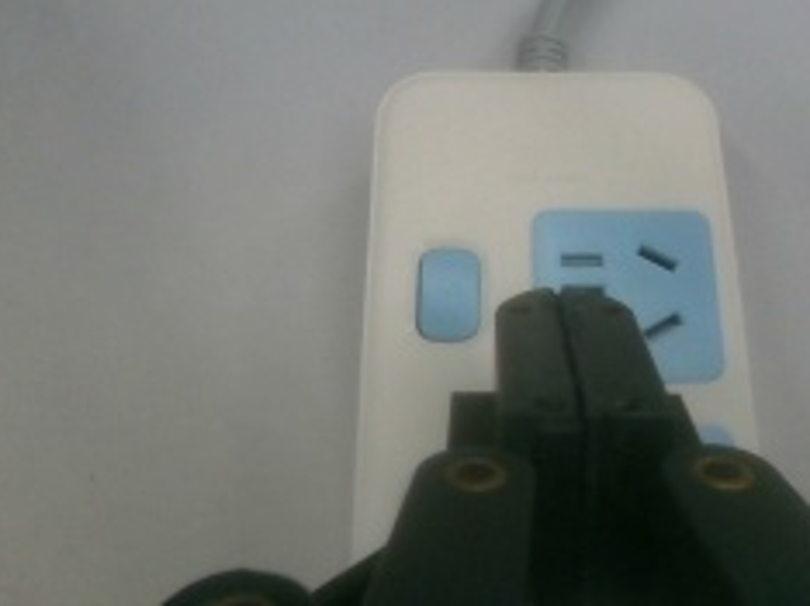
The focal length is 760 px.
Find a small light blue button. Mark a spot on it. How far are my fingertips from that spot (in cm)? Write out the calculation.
Where the fingertips would meet: at (549, 344), depth ≈ 11.2 cm
Small light blue button: at (448, 299), depth ≈ 14.2 cm
Ahead = object depth − fingertip depth = 14.2 − 11.2 = 3.0 cm
Right of the fingertips ≈ -1.7 cm
Down from the fingertips ≈ -0.7 cm
Distance = √(ahead² + right² + down²) = √(3.0² + (-1.7)² + (-0.7)²) = 3.5 cm
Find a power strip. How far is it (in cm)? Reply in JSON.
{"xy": [548, 171], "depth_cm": 15.1}
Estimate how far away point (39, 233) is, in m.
0.175
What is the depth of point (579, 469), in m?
0.078
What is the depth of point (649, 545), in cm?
7.6
